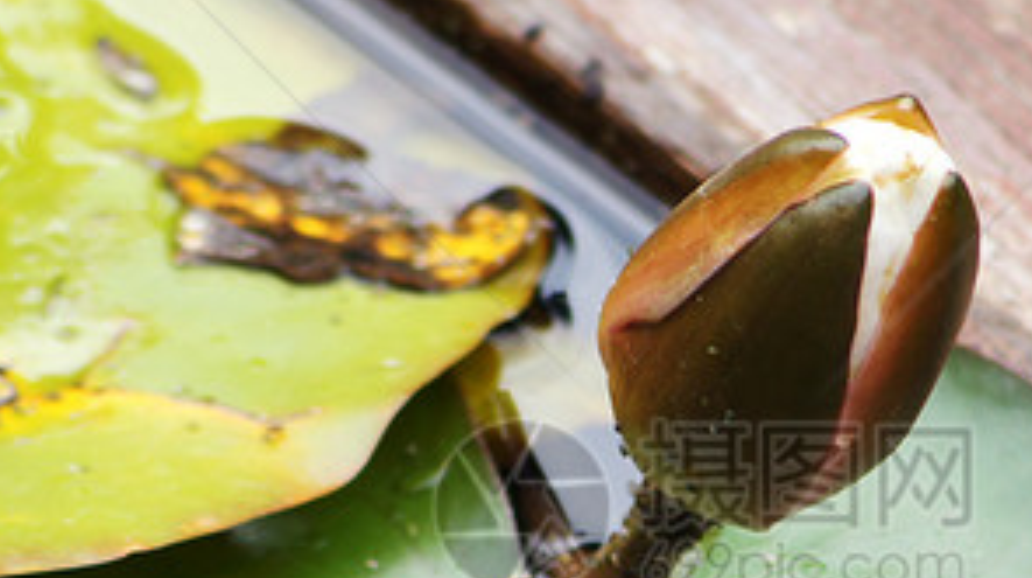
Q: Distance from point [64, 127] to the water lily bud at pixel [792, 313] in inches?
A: About 4.6 inches.
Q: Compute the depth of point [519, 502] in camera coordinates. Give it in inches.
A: About 13.3 inches.
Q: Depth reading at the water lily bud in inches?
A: About 10.7 inches.
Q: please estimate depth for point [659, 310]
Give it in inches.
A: About 11.0 inches.
